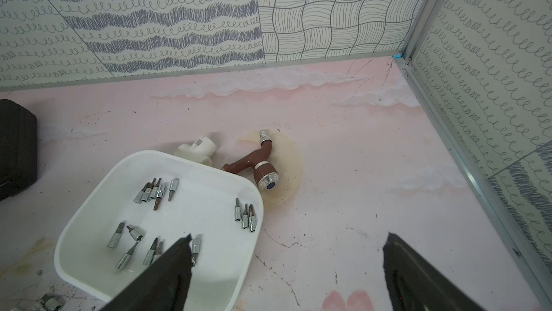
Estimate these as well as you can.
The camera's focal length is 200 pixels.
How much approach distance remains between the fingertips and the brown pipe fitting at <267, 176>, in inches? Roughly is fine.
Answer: Looks like 8 inches.
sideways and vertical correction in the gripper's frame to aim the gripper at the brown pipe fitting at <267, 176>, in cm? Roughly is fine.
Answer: Move the gripper 3 centimetres left and 12 centimetres down.
